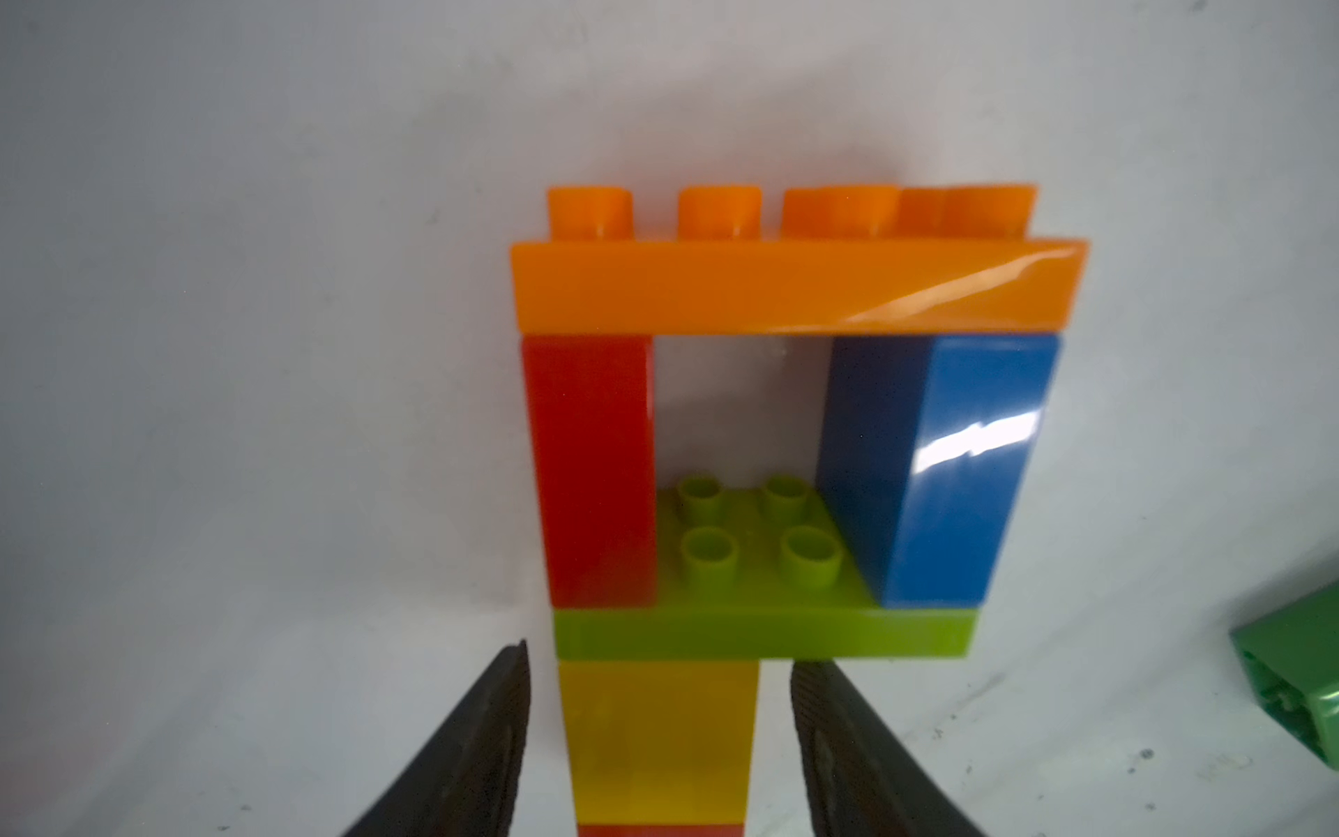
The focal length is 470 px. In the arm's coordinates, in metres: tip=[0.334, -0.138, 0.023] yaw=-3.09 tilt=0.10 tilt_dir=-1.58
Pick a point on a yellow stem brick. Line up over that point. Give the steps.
Yellow stem brick: at (655, 731)
Spot straight below the gripper: (664, 673)
Gap right in the image ≈ -0.002 m
Gap up in the image ≈ 0.007 m (measured in the arm's xy plane; from this camera angle, the point appears below the landing spot)
Image right, in the arm's axes = (cos(yaw), sin(yaw)) = (cos(-3.09), sin(-3.09)) = (-0.999, -0.052)
Image up, in the arm's axes = (-sin(yaw), cos(yaw)) = (0.052, -0.999)
Move = gap right × image right + gap up × image up = -0.002 × (-0.999, -0.052) + 0.007 × (0.052, -0.999) = (0.002, -0.007) m
Target = tip + move = (0.334, -0.138) + (0.002, -0.007) = (0.336, -0.145) m
Distance to move = √(0.002² + (-0.007)²) = 0.007 m
Lined up before moving (within 0.02 m)? 0.007 < 0.02, so yes
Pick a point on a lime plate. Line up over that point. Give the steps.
Lime plate: at (760, 633)
Spot straight below the gripper: (664, 673)
Gap right in the image ≈ 0.014 m
Gap up in the image ≈ 0.027 m
Image right, in the arm's axes = (cos(yaw), sin(yaw)) = (cos(-3.09), sin(-3.09)) = (-0.999, -0.052)
Image up, in the arm's axes = (-sin(yaw), cos(yaw)) = (0.052, -0.999)
Move = gap right × image right + gap up × image up = 0.014 × (-0.999, -0.052) + 0.027 × (0.052, -0.999) = (-0.013, -0.028) m
Target = tip + move = (0.334, -0.138) + (-0.013, -0.028) = (0.321, -0.166) m
Distance to move = √((-0.013)² + (-0.028)²) = 0.031 m
Lined up before moving (within 0.02 m)? 0.031 ≥ 0.02, so no
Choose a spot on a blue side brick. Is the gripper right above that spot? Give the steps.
Blue side brick: at (957, 470)
Spot straight below the gripper: (664, 673)
Gap right in the image ≈ 0.038 m
Gap up in the image ≈ 0.052 m
Image right, in the arm's axes = (cos(yaw), sin(yaw)) = (cos(-3.09), sin(-3.09)) = (-0.999, -0.052)
Image up, in the arm's axes = (-sin(yaw), cos(yaw)) = (0.052, -0.999)
Move = gap right × image right + gap up × image up = 0.038 × (-0.999, -0.052) + 0.052 × (0.052, -0.999) = (-0.035, -0.054) m
Target = tip + move = (0.334, -0.138) + (-0.035, -0.054) = (0.299, -0.192) m
Distance to move = √((-0.035)² + (-0.054)²) = 0.064 m
Lined up (within 0.02 m)? 0.064 ≥ 0.02, so no
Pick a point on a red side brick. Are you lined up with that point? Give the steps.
Red side brick: at (591, 470)
Spot straight below the gripper: (664, 673)
Gap right in the image ≈ -0.009 m
Gap up in the image ≈ 0.054 m
Image right, in the arm's axes = (cos(yaw), sin(yaw)) = (cos(-3.09), sin(-3.09)) = (-0.999, -0.052)
Image up, in the arm's axes = (-sin(yaw), cos(yaw)) = (0.052, -0.999)
Move = gap right × image right + gap up × image up = -0.009 × (-0.999, -0.052) + 0.054 × (0.052, -0.999) = (0.012, -0.053) m
Target = tip + move = (0.334, -0.138) + (0.012, -0.053) = (0.346, -0.191) m
Distance to move = √(0.012² + (-0.053)²) = 0.054 m
Lined up (within 0.02 m)? 0.054 ≥ 0.02, so no
